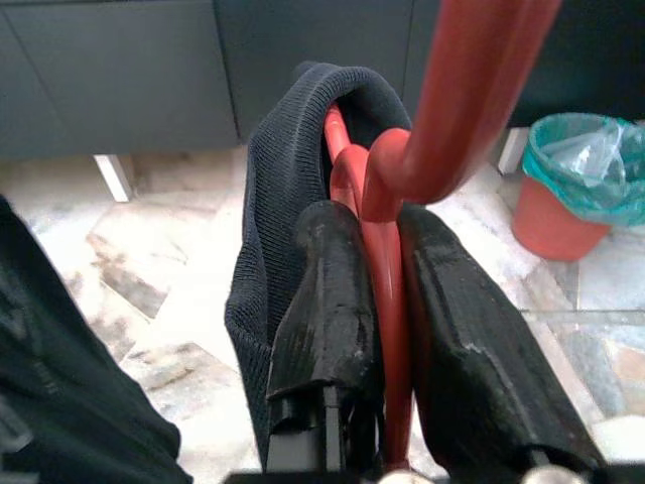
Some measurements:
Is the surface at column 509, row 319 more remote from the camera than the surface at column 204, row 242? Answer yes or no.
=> no
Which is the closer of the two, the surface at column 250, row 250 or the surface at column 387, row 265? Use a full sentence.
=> The surface at column 250, row 250 and the surface at column 387, row 265 differ in depth, and the closer of them is the surface at column 387, row 265.
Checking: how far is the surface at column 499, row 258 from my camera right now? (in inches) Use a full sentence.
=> The depth of the surface at column 499, row 258 is 39.0 inches.
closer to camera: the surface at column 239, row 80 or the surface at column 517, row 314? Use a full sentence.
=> Of the surface at column 239, row 80 and the surface at column 517, row 314, the shallower in depth is the surface at column 517, row 314.
